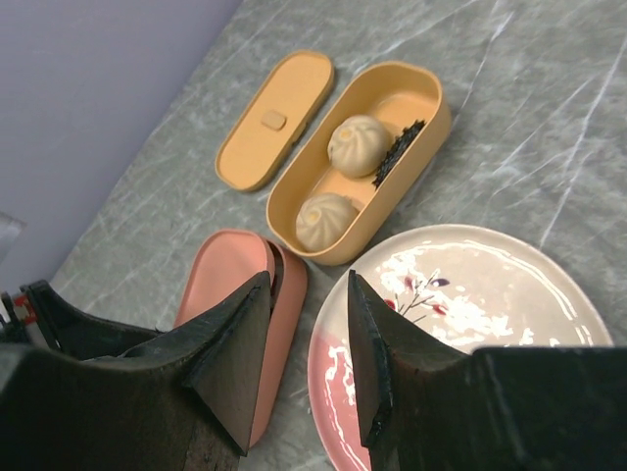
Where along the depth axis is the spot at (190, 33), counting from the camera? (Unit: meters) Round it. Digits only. 0.63
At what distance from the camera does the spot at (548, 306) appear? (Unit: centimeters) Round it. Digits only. 25
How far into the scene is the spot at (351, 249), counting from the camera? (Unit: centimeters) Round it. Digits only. 32
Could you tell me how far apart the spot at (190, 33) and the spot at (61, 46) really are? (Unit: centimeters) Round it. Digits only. 19
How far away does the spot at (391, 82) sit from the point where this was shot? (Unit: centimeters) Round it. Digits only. 37
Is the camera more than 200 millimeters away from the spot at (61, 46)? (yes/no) yes
